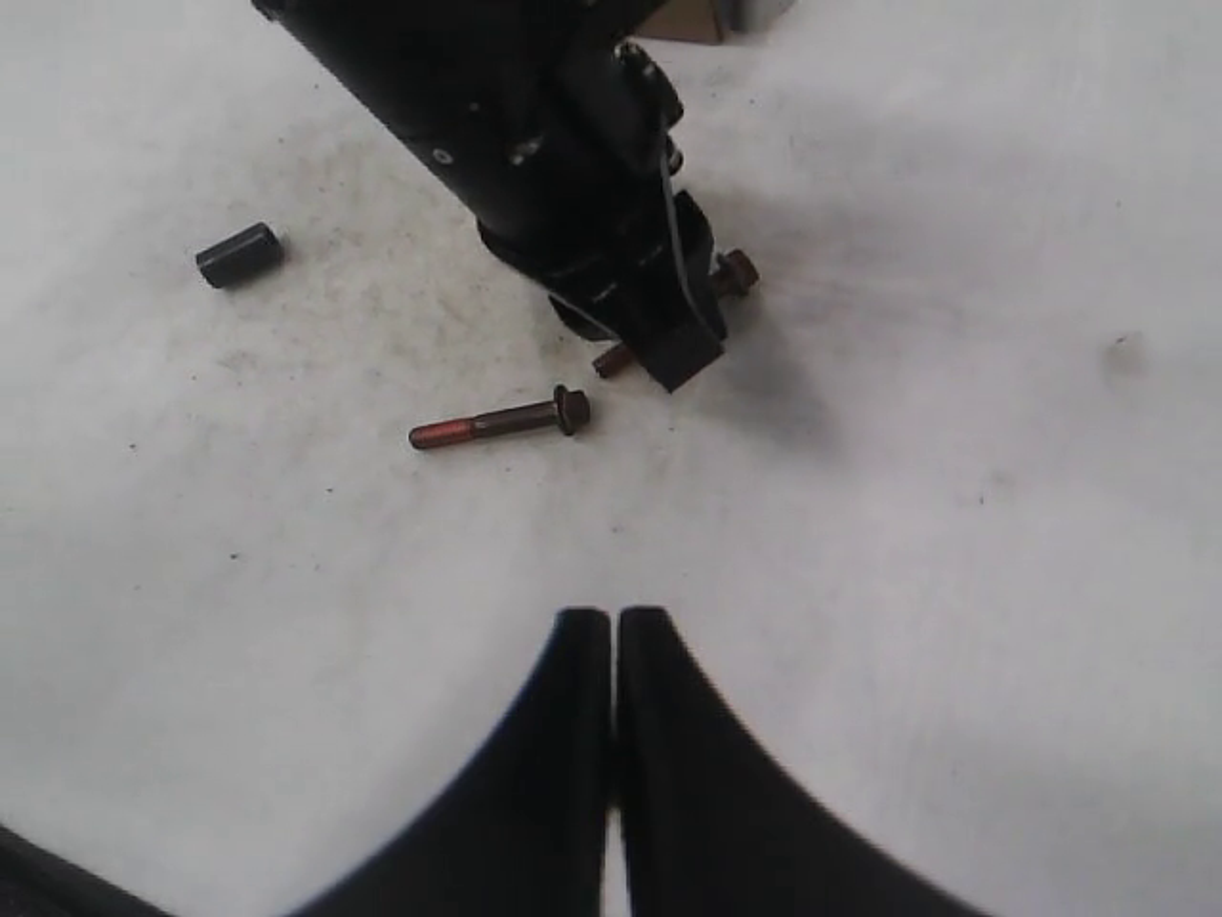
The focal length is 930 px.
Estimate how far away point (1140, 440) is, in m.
0.320
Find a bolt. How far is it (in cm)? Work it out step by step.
Pixel: (566, 411)
Edge pixels: (421, 426), (588, 408)
Apparent span = sqrt((588 - 421)**2 + (426 - 408)**2) = 168 px
Physical span ~ 7.0 cm
Distance from the camera = focal length * physical span / apparent span = 930 * 7.0 / 168 = 38.8 cm
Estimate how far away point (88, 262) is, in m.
0.456
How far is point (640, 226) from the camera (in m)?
0.265
